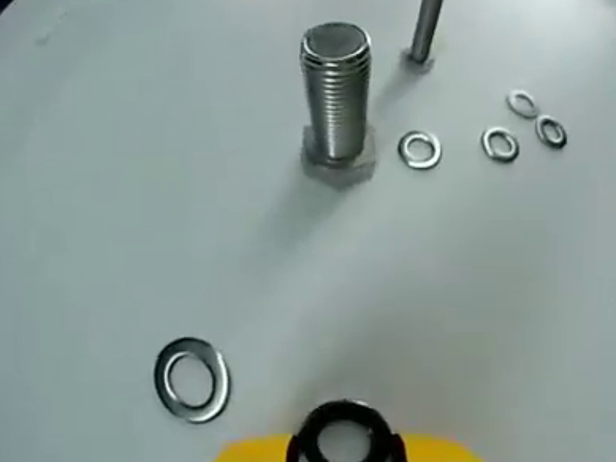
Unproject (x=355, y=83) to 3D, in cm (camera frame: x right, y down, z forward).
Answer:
(1.3, -4.3, 9.0)

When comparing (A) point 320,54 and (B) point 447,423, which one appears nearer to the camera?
(A) point 320,54

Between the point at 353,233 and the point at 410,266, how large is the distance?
0.087ft

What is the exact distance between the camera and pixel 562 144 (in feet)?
0.443

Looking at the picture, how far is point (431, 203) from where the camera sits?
5.29 inches

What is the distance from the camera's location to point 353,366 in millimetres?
120

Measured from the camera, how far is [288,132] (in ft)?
0.496

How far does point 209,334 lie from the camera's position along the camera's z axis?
0.130m

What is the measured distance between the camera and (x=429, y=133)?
0.144 m

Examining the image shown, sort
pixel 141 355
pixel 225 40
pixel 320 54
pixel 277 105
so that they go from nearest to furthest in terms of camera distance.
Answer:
pixel 320 54 → pixel 141 355 → pixel 277 105 → pixel 225 40

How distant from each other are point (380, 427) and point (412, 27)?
207mm

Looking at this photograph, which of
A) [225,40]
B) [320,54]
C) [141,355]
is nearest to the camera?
[320,54]

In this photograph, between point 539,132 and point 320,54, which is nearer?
point 320,54

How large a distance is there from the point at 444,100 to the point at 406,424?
0.150 m

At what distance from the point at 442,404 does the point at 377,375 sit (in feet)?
0.097

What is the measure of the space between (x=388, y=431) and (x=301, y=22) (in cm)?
21.5

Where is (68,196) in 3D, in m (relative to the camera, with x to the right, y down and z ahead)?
(-0.141, -0.027, 0.161)

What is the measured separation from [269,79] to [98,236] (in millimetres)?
118

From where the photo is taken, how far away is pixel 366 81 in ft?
0.307

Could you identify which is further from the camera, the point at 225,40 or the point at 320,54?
the point at 225,40

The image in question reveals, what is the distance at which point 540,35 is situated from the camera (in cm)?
16.1

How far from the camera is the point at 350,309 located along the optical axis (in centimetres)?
12.6

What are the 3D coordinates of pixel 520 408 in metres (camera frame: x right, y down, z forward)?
(0.089, 0.072, 0.105)
